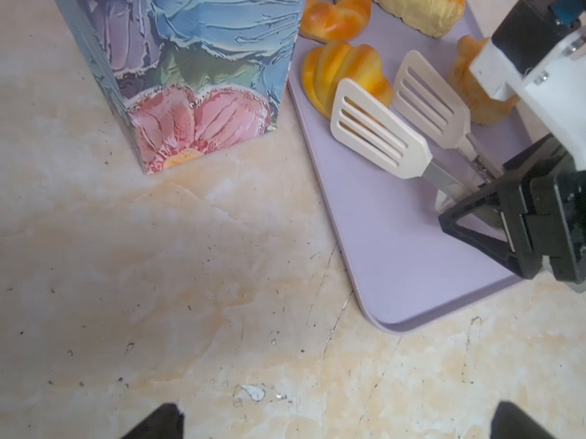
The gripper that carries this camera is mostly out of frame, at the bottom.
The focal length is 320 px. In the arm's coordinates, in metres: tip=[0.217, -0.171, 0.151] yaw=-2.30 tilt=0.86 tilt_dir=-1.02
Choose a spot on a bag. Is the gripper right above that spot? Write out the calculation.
Bag: at (195, 59)
Where the gripper would land: (267, 390)
Offset right in the picture ≈ -0.064 m
Offset up in the picture ≈ 0.167 m
Picture right, in the arm's axes = (cos(yaw), sin(yaw)) = (cos(-2.30), sin(-2.30)) = (-0.666, -0.746)
Picture up, in the arm's axes = (-sin(yaw), cos(yaw)) = (0.746, -0.666)
Move = offset right × picture right + offset up × picture up = -0.064 × (-0.666, -0.746) + 0.167 × (0.746, -0.666) = (0.167, -0.063) m
Target = tip + move = (0.217, -0.171) + (0.167, -0.063) = (0.384, -0.234) m
Length of the move = √(0.167² + (-0.063)²) = 0.178 m
Lined up (within 0.02 m)? 0.178 ≥ 0.02, so no
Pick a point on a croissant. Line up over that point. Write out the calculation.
Croissant: at (337, 75)
Where the gripper would land: (267, 390)
Offset right in the picture ≈ 0.036 m
Offset up in the picture ≈ 0.230 m
Picture right, in the arm's axes = (cos(yaw), sin(yaw)) = (cos(-2.30), sin(-2.30)) = (-0.666, -0.746)
Picture up, in the arm's axes = (-sin(yaw), cos(yaw)) = (0.746, -0.666)
Move = offset right × picture right + offset up × picture up = 0.036 × (-0.666, -0.746) + 0.230 × (0.746, -0.666) = (0.148, -0.180) m
Target = tip + move = (0.217, -0.171) + (0.148, -0.180) = (0.365, -0.351) m
Length of the move = √(0.148² + (-0.180)²) = 0.233 m
Already lined up (within 0.02 m)? 0.233 ≥ 0.02, so no
